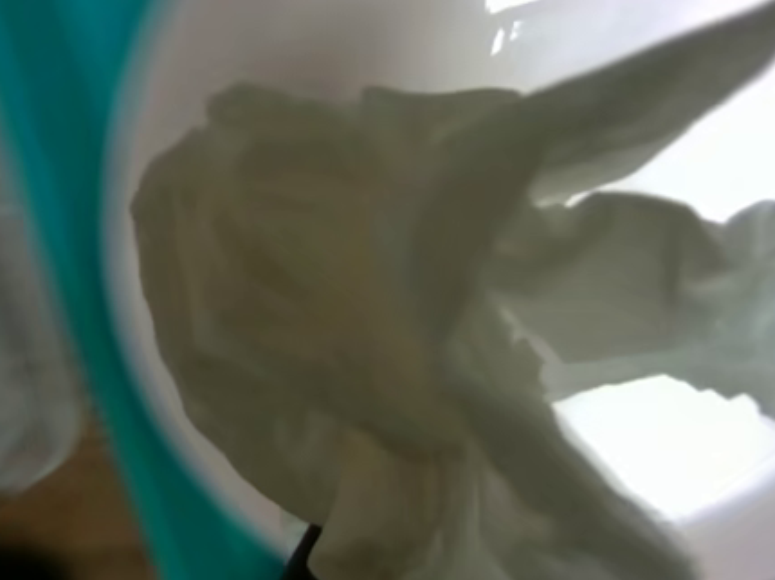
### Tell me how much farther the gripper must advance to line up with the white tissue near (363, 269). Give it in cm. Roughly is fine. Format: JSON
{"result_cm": 4}

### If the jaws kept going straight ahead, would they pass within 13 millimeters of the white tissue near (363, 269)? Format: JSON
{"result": false}

